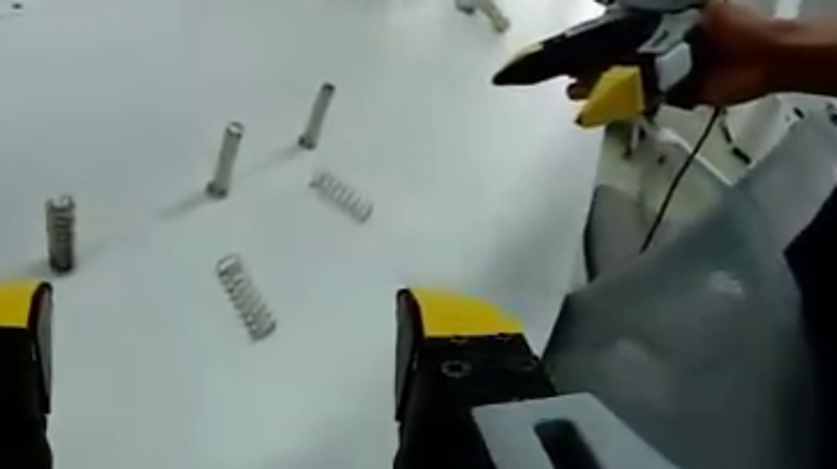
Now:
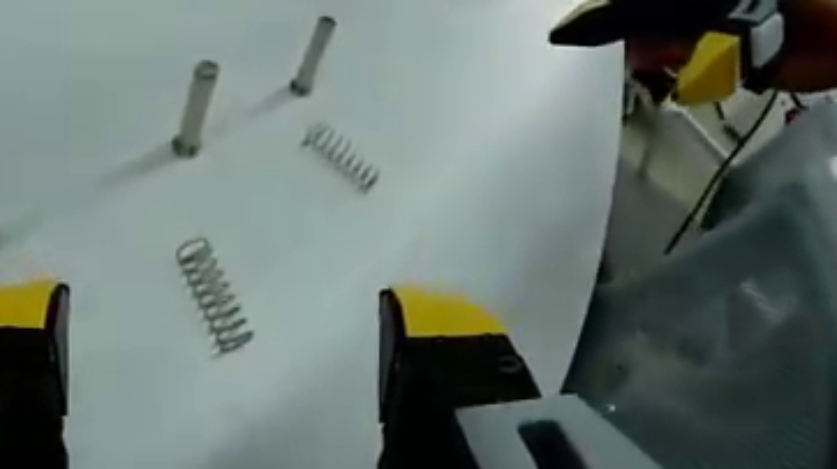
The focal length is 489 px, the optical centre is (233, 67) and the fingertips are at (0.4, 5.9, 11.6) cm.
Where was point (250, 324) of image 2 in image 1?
[275, 317]
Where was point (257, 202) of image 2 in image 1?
[276, 231]
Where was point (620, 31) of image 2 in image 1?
[558, 69]
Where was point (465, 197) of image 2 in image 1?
[450, 224]
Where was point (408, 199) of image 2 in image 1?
[402, 228]
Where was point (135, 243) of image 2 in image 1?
[178, 267]
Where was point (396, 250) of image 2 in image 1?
[391, 267]
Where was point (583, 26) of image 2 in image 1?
[524, 68]
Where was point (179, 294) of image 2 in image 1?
[218, 302]
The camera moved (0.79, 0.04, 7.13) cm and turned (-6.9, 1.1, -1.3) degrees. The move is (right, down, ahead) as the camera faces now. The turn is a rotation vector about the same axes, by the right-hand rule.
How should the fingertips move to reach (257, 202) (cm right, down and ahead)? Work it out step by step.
Same point in image 1: (276, 231)
Lens distortion: too large to triangulate
Depth by eye ≈ 25.3 cm
Right of the camera ≈ 1.3 cm
Down from the camera ≈ 7.2 cm
Offset = (right, down, depth) − fingertips = (1.3, 7.2, 25.3) − (0.4, 5.9, 11.6) = (0.9, 1.3, 13.7) cm
Between the fingers? no
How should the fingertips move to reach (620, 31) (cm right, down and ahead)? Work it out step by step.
Same point in image 1: (558, 69)
Lens distortion: too large to triangulate
Depth by eye ≈ 22.7 cm
Right of the camera ≈ 23.5 cm
Down from the camera ≈ -2.2 cm
Offset = (right, down, depth) − fingertips = (23.5, -2.2, 22.7) − (0.4, 5.9, 11.6) = (23.1, -8.1, 11.1) cm
Between the fingers? no
